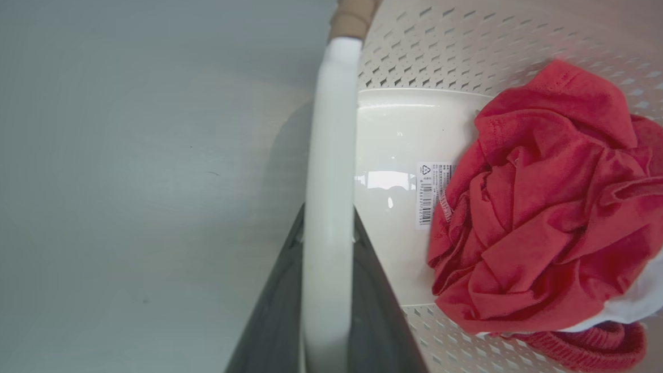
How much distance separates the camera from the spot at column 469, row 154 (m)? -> 0.215
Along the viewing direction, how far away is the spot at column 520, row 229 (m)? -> 0.175
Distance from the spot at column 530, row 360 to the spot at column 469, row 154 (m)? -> 0.150
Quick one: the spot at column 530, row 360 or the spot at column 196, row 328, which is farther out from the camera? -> spot at column 196, row 328
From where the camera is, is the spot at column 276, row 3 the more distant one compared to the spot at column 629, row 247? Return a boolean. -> true
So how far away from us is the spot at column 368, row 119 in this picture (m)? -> 0.214
